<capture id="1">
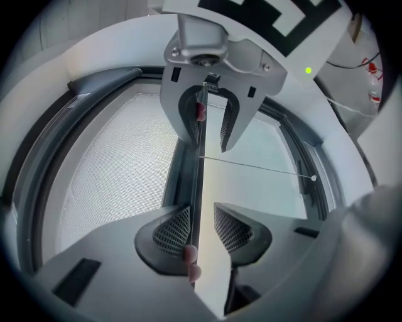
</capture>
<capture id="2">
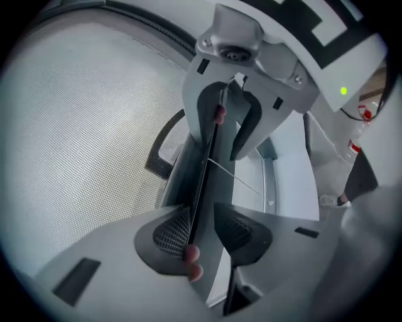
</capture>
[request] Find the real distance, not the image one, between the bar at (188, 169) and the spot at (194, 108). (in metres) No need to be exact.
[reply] 0.07 meters
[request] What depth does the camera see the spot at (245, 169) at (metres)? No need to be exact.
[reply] 0.53 meters
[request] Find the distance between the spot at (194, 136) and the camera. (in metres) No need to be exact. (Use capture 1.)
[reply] 0.12 meters
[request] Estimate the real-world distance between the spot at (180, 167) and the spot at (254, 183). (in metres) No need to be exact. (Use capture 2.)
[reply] 0.60 meters
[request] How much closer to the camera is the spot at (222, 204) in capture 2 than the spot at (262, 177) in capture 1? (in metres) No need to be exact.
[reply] 0.16 meters
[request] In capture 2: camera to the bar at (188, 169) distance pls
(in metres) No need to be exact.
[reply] 0.11 meters
